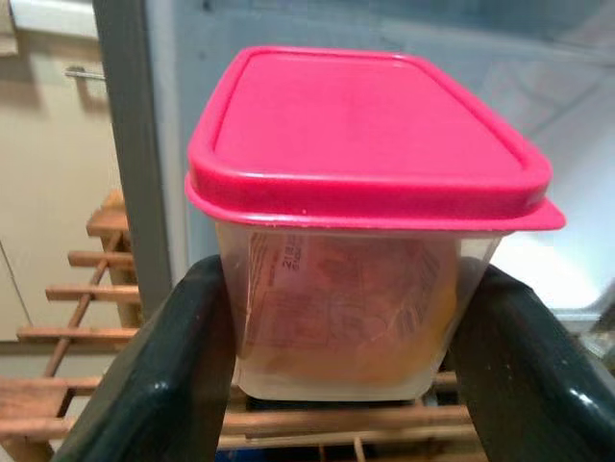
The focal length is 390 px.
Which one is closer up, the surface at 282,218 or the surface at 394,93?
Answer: The surface at 282,218 is the nearer one.
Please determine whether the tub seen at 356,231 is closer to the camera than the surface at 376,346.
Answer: Yes
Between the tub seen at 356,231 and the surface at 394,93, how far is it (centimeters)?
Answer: About 5.5 centimeters, straight-line.
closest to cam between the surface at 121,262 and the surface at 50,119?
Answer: the surface at 121,262
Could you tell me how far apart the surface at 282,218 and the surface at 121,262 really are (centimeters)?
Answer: Around 37.8 centimeters.
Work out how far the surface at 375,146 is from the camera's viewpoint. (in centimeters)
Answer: The depth is 7.4 centimeters.
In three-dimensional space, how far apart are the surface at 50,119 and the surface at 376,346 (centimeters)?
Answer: approx 69.2 centimeters
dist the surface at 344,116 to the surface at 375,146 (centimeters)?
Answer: About 1.7 centimeters.
